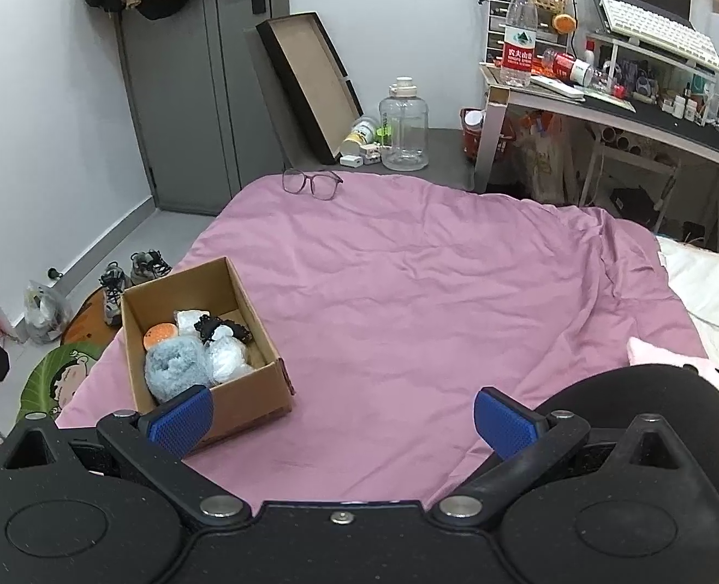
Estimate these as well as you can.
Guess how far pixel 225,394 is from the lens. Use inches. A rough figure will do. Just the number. 15
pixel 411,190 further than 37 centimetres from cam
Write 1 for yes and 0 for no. 1
